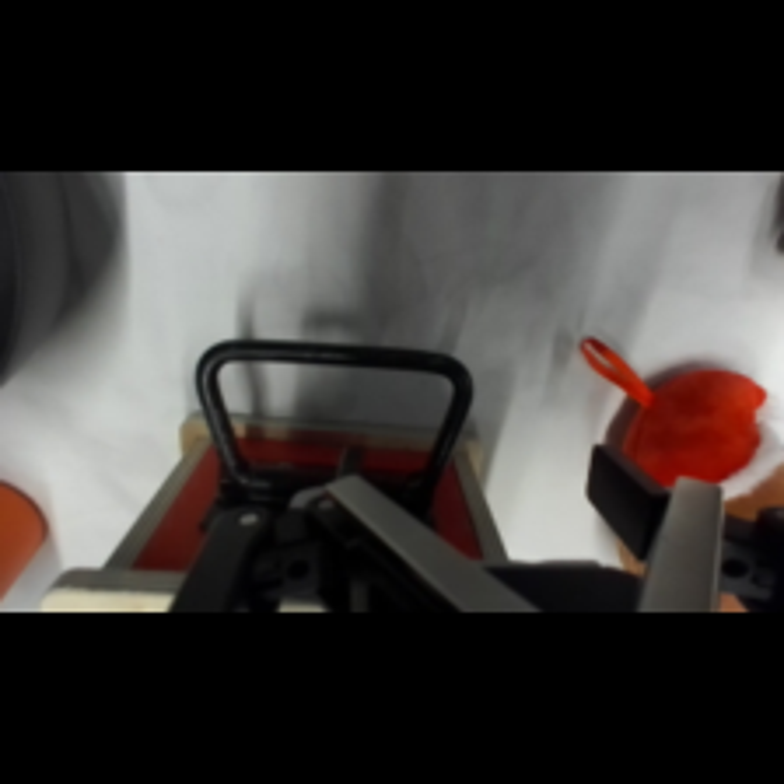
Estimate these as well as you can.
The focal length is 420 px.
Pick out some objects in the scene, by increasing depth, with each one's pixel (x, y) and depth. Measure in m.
1. black round object: [33, 204]; 0.126 m
2. black metal handle: [236, 351]; 0.154 m
3. orange round object: [701, 425]; 0.191 m
4. orange round object: [22, 533]; 0.225 m

